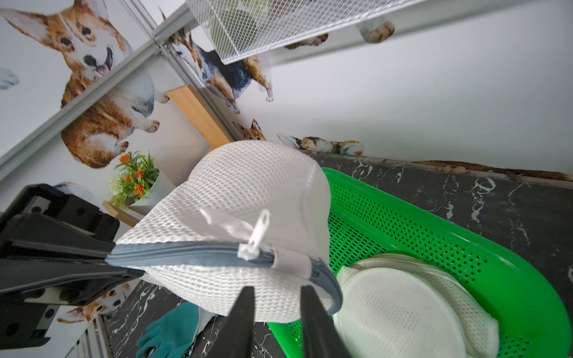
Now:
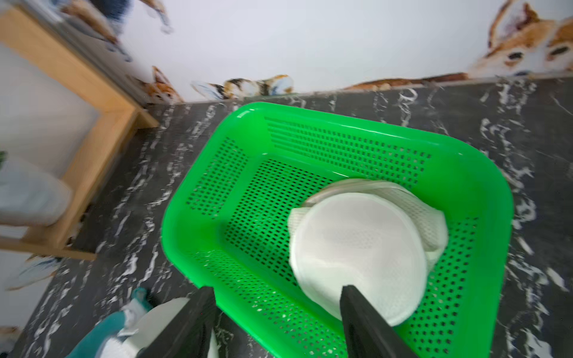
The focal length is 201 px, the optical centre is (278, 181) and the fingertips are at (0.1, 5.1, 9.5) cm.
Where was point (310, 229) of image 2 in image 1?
[355, 290]
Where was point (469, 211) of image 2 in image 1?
[525, 332]
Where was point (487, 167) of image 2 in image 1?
[548, 295]
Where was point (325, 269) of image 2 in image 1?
[362, 333]
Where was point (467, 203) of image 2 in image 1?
[525, 324]
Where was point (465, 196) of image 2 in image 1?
[523, 316]
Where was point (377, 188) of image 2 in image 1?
[428, 273]
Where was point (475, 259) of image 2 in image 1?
out of view
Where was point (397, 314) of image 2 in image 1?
out of view
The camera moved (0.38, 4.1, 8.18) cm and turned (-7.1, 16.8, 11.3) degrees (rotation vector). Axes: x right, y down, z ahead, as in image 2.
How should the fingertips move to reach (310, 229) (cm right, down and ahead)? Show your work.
In image 1: (355, 290)
Lens distortion: small, but non-square pixels can throw off triangulation
Depth: about 28.1 cm
Right of the camera: about 4.5 cm
Down from the camera: about 6.3 cm
From the fingertips = (right, down, depth) - fingertips = (4.5, 6.3, 28.1) - (0.1, 5.1, 9.5) = (4.4, 1.2, 18.6) cm
Between the fingers? no
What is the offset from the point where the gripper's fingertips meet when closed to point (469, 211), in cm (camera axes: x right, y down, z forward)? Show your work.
In image 1: (525, 332)
Lens distortion: small
Without the rotation = (525, 332) rotated by (7.1, -16.8, -11.3) degrees = (420, 236)
Shift in x = 420 - 469 = -49 px
Pixels from centre = 420 - 278 = 142 px
Depth = (focal length * move right - pixels from centre * move ahead) / shift = (201 * 0.38 - 142 * 8.18) / (-49) = (76.38 - 1161.56) / (-49) = -1085.18 / (-49) = 22.1 cm
Right of the camera: about 21.2 cm
Down from the camera: about 3.1 cm
From the fingertips = (right, down, depth) - fingertips = (21.2, 3.1, 22.1) - (0.1, 5.1, 9.5) = (21.1, -2.0, 12.6) cm
Between the fingers? no
